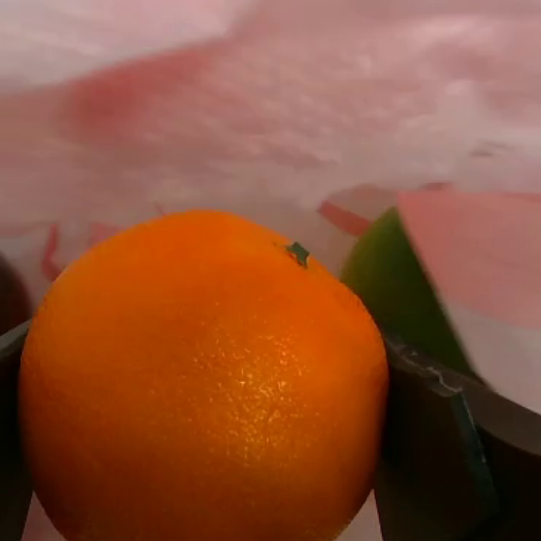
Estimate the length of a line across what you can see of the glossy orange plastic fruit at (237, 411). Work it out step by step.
Actual size ≈ 6.7 cm
Endpoints: (19, 384), (381, 429)
Size in pixels = √((381 - 19)² + (429 - 384)²) = 365 px
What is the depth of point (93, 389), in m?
0.095
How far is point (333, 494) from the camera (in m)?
0.097
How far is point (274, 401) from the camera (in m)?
0.092
